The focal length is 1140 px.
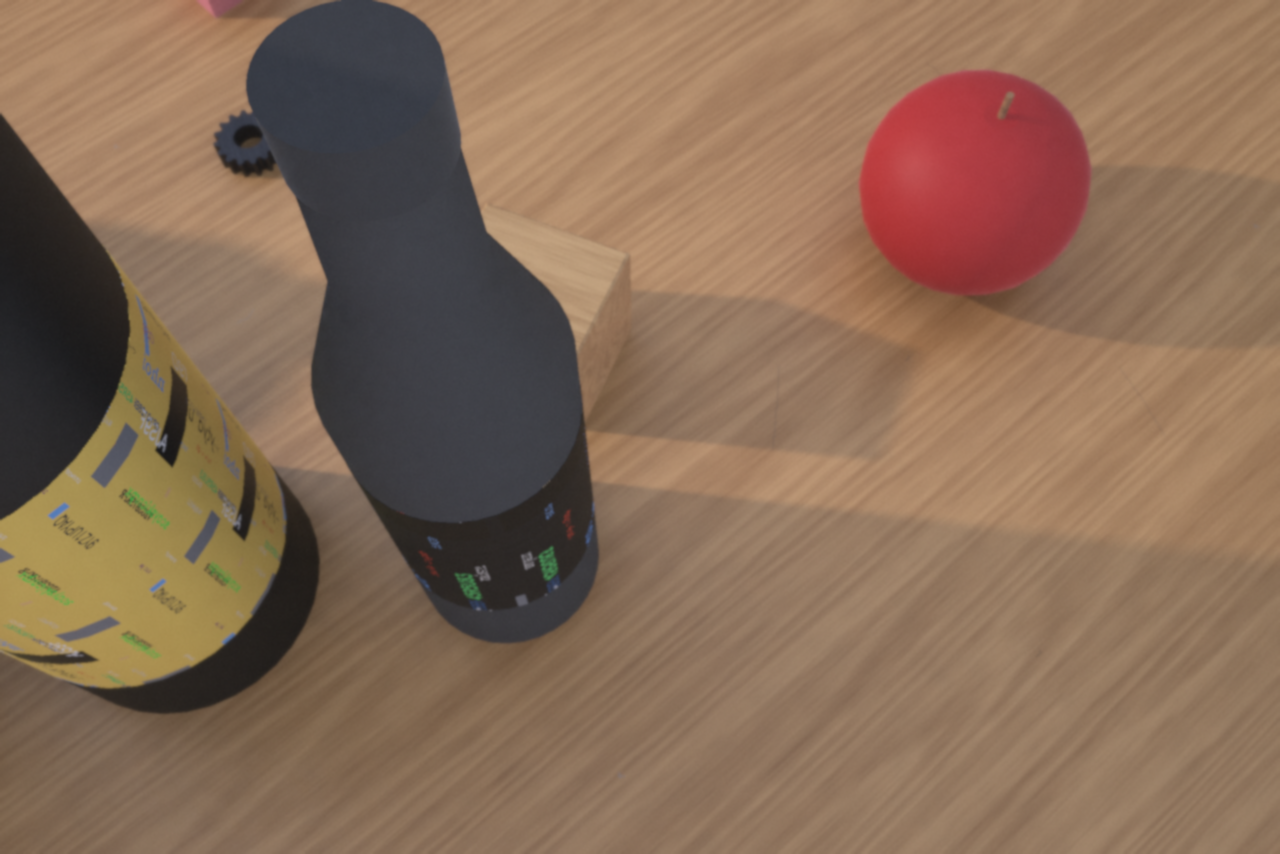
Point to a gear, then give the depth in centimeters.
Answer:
(234, 142), 44.6 centimeters

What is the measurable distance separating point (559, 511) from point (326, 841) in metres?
0.139

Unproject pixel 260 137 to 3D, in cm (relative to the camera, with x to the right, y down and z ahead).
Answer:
(-15.2, -11.6, 45.5)

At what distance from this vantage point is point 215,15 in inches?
18.93

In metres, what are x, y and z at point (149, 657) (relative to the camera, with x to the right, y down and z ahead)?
(-0.133, 0.062, 0.308)

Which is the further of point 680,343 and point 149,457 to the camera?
point 680,343

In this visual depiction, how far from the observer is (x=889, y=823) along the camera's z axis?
34.6 centimetres

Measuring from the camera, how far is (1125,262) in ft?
1.409

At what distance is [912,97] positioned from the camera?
387 millimetres

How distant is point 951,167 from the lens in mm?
367

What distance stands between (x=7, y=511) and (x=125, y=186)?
26.2cm

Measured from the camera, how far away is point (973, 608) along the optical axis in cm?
37.4

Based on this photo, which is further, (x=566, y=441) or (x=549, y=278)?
(x=549, y=278)

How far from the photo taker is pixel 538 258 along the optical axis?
0.371 metres

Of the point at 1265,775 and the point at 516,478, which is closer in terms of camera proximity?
the point at 516,478

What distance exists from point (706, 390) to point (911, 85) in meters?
0.165

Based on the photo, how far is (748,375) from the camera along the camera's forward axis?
1.345 feet

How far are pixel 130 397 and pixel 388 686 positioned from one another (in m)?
0.155
